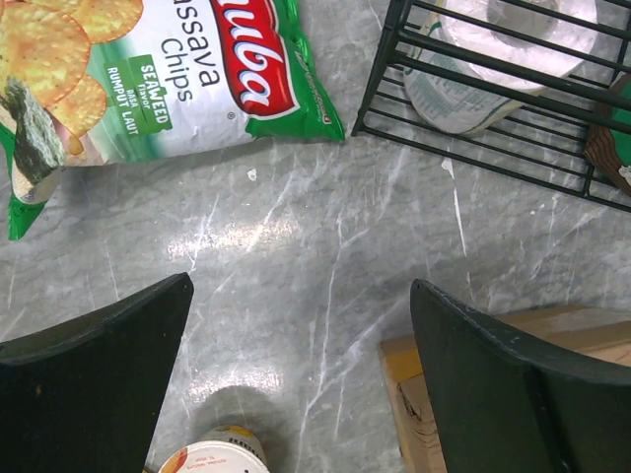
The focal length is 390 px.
am I lined up on the green packet near (145, 81) to within 50 mm
(Y/N)
N

distance gripper fingertips→the Chobani yogurt cup near (229, 448)?
205 mm

